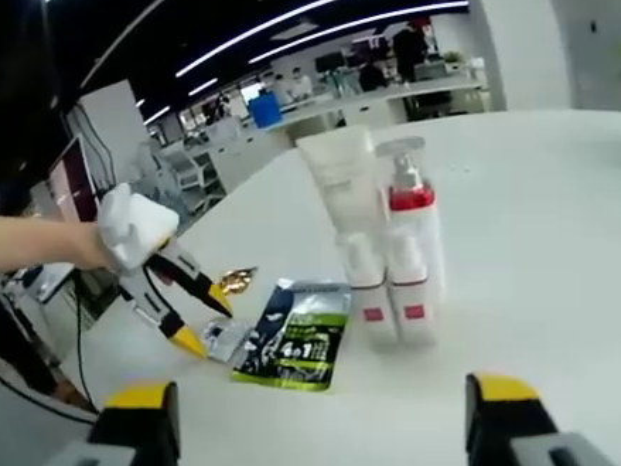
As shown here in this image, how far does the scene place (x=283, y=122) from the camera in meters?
2.76

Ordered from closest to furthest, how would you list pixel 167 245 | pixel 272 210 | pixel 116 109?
pixel 167 245 → pixel 272 210 → pixel 116 109

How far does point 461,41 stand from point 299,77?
309.6cm

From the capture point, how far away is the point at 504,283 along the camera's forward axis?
25.9 centimetres

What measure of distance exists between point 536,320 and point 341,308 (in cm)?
20.7

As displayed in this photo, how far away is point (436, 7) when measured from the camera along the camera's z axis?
3739 mm

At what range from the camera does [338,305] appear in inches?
12.70

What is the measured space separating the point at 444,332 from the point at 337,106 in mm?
2472

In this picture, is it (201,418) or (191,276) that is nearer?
(201,418)

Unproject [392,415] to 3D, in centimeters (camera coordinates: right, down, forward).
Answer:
(6.3, 14.1, 19.1)

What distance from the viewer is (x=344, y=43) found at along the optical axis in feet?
15.19

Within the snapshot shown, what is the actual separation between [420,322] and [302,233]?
1.069ft

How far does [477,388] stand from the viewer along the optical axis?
0.08 metres

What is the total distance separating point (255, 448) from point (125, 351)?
0.31 meters

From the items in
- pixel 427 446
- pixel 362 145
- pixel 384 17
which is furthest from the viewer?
pixel 384 17

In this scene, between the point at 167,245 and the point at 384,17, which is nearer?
the point at 167,245

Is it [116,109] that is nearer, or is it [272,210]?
[272,210]

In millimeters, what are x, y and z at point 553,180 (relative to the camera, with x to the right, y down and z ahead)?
(421, -99, 382)

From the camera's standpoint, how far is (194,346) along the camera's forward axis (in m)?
0.29

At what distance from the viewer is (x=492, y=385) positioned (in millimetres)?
77

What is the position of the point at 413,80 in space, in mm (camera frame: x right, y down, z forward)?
(1257, -1920, 3183)

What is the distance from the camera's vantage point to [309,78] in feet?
16.71

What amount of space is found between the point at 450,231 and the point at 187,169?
3585 millimetres
